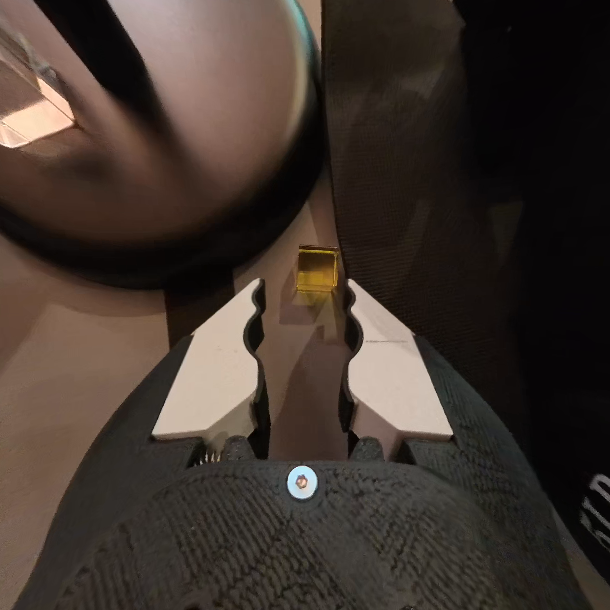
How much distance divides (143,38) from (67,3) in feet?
0.157

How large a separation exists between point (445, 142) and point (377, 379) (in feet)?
0.604

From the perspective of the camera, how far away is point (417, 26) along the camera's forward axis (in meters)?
0.173

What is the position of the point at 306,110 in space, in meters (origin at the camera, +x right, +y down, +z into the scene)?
(0.001, -0.117, 0.154)

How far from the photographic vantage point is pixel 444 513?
0.151 feet

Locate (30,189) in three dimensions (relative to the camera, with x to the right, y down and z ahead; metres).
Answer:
(-0.154, -0.065, 0.144)

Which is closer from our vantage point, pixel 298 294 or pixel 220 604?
pixel 220 604

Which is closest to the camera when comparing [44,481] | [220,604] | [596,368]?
[220,604]

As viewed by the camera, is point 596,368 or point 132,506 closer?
point 132,506

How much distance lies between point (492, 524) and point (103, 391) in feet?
0.687

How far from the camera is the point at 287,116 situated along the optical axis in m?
0.151

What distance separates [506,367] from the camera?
0.173 meters

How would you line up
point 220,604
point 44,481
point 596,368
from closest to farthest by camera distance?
1. point 220,604
2. point 596,368
3. point 44,481

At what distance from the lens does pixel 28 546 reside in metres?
0.163

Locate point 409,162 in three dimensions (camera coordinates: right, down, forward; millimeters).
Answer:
(71, -96, 173)

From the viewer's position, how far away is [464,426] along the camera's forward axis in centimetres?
6.4

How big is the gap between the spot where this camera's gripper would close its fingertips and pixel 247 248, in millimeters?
46

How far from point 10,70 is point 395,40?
0.211 metres

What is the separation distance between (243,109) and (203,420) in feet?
0.547

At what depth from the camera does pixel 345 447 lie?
0.567ft

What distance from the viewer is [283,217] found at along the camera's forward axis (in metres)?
0.170

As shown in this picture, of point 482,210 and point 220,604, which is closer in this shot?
point 220,604

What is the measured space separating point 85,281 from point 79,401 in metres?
0.080

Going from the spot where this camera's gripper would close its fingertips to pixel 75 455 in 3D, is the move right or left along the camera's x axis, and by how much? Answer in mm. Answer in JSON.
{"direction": "left", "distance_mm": 149}

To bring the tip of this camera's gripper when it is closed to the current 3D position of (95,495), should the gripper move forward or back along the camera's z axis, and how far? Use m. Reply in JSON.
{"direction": "back", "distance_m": 0.101}

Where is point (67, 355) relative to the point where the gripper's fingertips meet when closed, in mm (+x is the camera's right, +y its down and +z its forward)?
(-158, 47, 17)

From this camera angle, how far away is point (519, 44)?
0.140 meters
